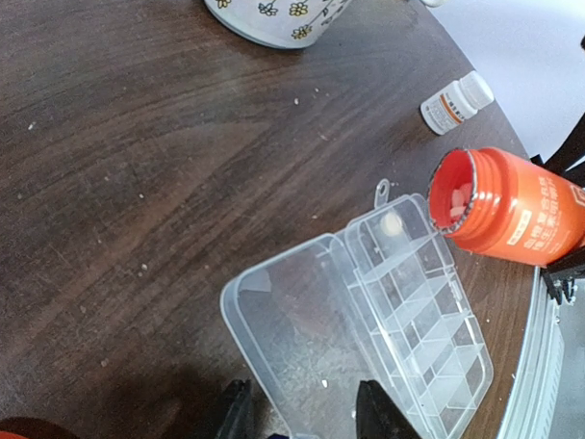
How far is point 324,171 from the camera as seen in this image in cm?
16.2

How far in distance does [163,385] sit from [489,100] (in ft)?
0.893

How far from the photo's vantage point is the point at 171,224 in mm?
112

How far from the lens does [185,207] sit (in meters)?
0.117

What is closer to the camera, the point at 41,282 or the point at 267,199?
the point at 41,282

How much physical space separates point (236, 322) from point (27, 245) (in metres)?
0.079

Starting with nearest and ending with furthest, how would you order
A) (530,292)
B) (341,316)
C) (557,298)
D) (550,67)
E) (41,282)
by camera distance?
(41,282) → (341,316) → (530,292) → (557,298) → (550,67)

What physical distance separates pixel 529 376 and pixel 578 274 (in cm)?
17.0

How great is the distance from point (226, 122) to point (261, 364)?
0.337 ft

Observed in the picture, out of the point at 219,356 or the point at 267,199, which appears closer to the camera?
the point at 219,356

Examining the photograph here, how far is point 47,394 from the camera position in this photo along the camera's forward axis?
0.070 metres

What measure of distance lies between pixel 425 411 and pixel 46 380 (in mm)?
167

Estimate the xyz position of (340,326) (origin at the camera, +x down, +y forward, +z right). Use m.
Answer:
(0.046, 0.134, 0.021)

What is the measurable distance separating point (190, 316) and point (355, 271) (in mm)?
76

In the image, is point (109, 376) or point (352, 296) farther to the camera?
point (352, 296)

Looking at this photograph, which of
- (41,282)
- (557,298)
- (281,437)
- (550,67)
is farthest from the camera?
(550,67)

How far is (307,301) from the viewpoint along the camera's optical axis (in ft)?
0.428

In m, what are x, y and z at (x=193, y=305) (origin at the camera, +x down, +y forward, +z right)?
(0.030, 0.107, -0.034)

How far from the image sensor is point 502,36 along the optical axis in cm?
41.7

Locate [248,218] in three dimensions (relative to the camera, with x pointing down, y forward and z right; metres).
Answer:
(-0.001, 0.130, -0.018)

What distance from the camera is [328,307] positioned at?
0.134 meters

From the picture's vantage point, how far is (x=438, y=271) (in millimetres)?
173

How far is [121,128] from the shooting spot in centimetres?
11.2
